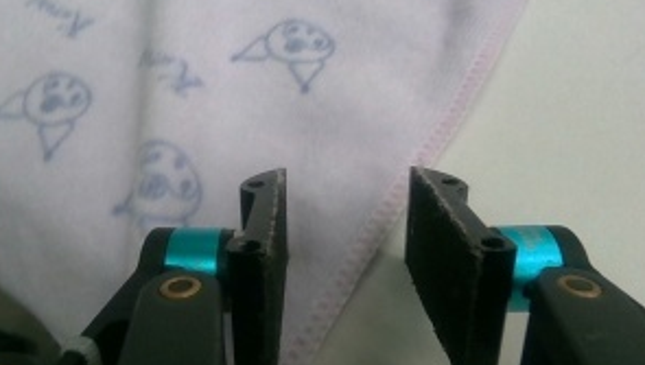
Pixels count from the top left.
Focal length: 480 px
Prompt: Is point (197, 237) less than 5.5 centimetres away from where the picture was taken? Yes or no?
Response: No

Prompt: Distance of point (261, 149) from the lens? In cm, please. Leave out the unit.
Response: 11

Prompt: Can you tell how far point (560, 210) is from the camera? In cm, please. Leave out the unit.
Response: 12

Prompt: Could you estimate how far point (545, 180) is from the camera? In cm, please. Leave out the unit.
Response: 12

Prompt: How far does point (560, 210) sit from point (116, 90)? In cm, please. Leave out the unit.
Response: 12

